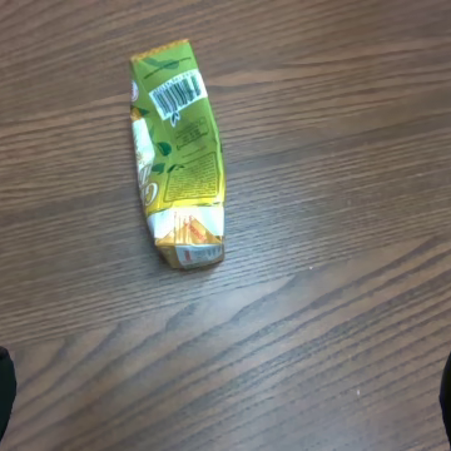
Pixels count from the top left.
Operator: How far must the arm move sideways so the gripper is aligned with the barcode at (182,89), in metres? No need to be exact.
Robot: left: 0.02 m
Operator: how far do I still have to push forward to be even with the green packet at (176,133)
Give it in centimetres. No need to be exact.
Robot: 17 cm
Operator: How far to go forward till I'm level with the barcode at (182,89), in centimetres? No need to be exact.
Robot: 18 cm
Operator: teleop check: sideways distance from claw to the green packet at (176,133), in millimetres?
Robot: left: 26 mm
